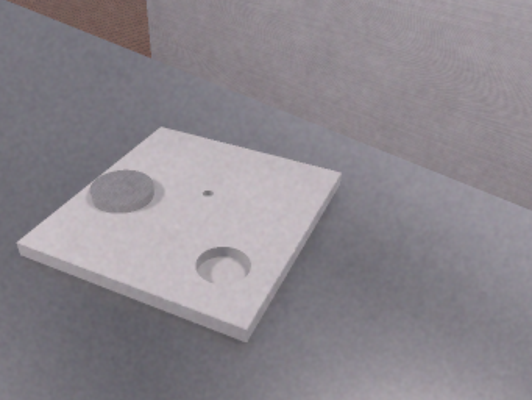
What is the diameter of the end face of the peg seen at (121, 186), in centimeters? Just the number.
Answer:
4.2
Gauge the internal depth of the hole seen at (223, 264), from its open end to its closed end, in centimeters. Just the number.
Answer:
0.8
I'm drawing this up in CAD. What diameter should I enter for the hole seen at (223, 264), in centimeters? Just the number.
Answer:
3.2
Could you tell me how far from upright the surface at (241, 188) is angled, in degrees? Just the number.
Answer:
90
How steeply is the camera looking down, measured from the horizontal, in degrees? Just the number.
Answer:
36
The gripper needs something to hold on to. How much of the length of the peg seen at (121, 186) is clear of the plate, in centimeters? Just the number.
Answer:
0.6
